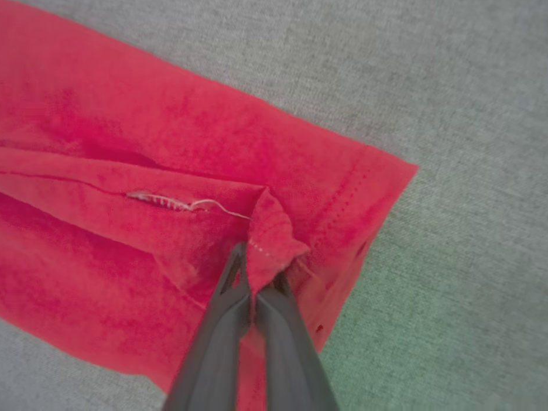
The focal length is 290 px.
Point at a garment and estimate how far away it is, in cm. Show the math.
Location: (59, 143)
Opposite edges: (39, 337), (155, 58)
Span in pixels = √((155 - 39)² + (337 - 58)²) = 302 px
Real span ≈ 13.4 cm
Depth = focal length · real span / span in pixels = 290 · 13.4 / 302 = 12.9 cm
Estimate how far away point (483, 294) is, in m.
0.10
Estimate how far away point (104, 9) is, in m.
0.13
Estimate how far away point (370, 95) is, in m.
0.11
